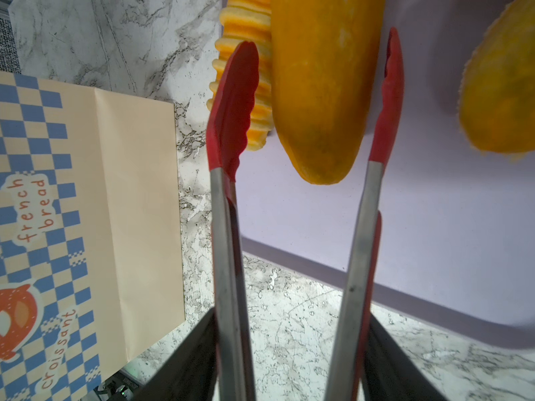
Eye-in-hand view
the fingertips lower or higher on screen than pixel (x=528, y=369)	higher
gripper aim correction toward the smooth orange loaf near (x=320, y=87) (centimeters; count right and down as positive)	+1, -8
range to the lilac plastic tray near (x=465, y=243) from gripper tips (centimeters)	13
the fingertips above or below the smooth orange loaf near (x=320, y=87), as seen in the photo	below
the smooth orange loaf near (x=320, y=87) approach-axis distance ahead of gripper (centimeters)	7
